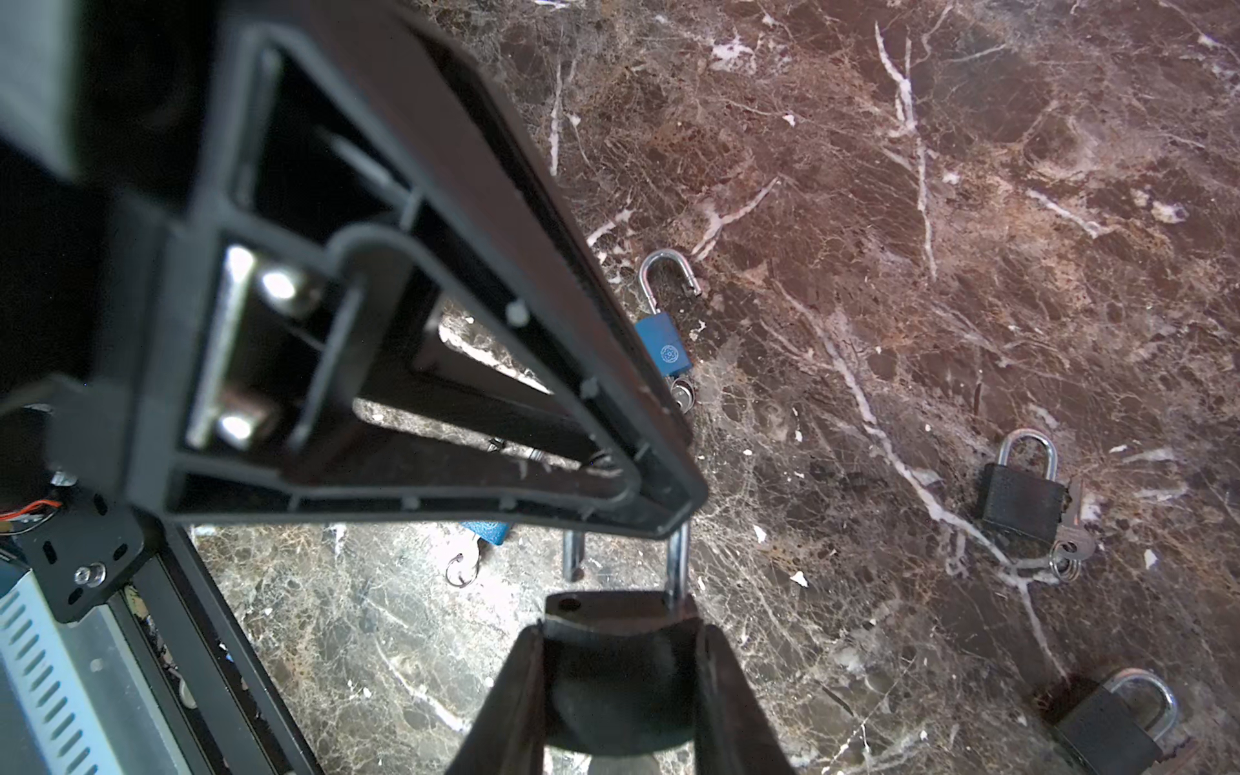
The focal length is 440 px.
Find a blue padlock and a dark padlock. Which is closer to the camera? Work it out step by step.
Blue padlock: pixel (656, 329), depth ≈ 24.8 cm
Dark padlock: pixel (1027, 502), depth ≈ 21.1 cm
Compare the depths: 21.1 < 24.8
Closer to the camera: dark padlock
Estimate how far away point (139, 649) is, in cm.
26.3
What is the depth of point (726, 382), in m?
0.251
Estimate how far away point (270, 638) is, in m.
0.256
